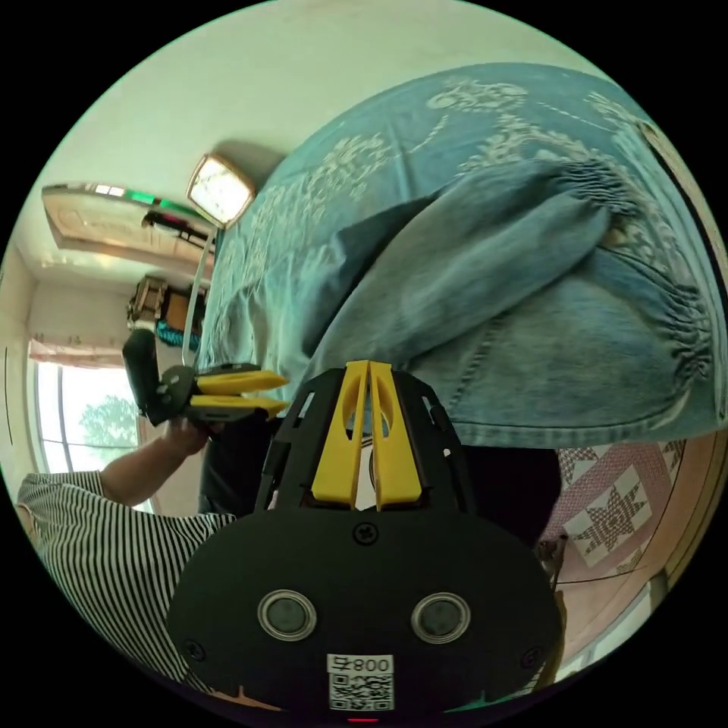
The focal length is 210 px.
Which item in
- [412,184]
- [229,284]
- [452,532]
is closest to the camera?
[452,532]

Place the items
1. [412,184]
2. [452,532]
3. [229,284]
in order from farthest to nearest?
[229,284]
[412,184]
[452,532]

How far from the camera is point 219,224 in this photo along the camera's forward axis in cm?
95.3

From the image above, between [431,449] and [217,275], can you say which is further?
[217,275]

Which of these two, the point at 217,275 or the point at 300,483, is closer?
the point at 300,483

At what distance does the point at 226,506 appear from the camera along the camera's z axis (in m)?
0.344

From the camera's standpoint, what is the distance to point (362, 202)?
337 mm

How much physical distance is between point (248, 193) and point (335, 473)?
129.2 cm

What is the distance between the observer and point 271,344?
1.455ft

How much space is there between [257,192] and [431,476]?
4.272ft

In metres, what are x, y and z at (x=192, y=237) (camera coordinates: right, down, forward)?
(-1.179, -0.905, 1.016)

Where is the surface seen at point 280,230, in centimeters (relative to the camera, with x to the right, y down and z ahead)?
(-25.1, -42.0, 53.9)

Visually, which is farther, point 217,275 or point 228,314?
point 217,275

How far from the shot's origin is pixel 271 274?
0.431 metres

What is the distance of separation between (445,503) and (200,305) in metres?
3.020

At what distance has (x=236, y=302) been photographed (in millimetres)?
517

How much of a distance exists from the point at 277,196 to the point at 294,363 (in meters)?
0.706

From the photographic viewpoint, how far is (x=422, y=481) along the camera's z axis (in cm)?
6.3

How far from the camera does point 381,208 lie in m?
0.309

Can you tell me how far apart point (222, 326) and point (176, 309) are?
7.843 ft

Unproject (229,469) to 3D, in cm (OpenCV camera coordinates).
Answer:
(-31.4, 23.6, 40.8)

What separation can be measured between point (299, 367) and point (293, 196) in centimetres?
58.0

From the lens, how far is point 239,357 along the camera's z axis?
516 mm
